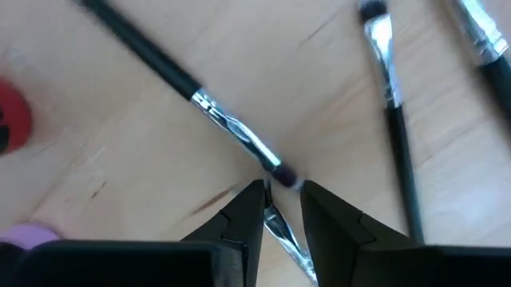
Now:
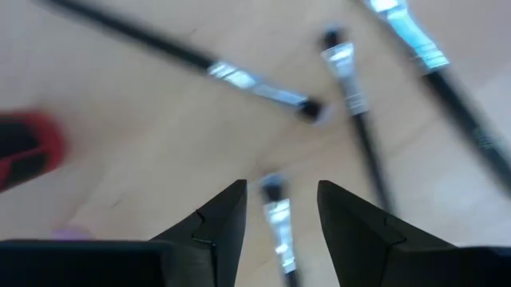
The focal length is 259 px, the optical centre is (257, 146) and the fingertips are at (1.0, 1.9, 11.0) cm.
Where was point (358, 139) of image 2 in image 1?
[388, 137]
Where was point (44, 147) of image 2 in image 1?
[6, 121]
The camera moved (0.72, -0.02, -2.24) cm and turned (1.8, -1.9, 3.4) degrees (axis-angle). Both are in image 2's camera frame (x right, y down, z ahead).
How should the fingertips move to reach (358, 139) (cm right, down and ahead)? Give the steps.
In image 1: (388, 137)
Lens distortion: small
Corrected for the turn = (388, 137) rotated by (-1.8, 1.9, -3.4) degrees = (398, 137)
Disparity in x = 398 - 358 = 40 px
Pixels from centre = 398 - 257 = 141 px
Depth = (focal length × move right - pixels from centre × move ahead) / disparity = (259 × 0.72 - 141 × (-2.24)) / 40 = (186.48 - (-315.84)) / 40 = 502.32 / 40 = 12.6 cm
Right of the camera = (x - centre x) × depth / focal length = (358 - 257) × 12.6 / 259 = 4.9 cm
Down from the camera = (y - centre y) × depth / focal length = (139 - 146) × 12.6 / 259 = -0.3 cm
From the fingertips = (right, down, depth) - fingertips = (4.9, -0.3, 12.6) - (1.0, 1.9, 11.0) = (3.9, -2.2, 1.6) cm
Between the fingers? no
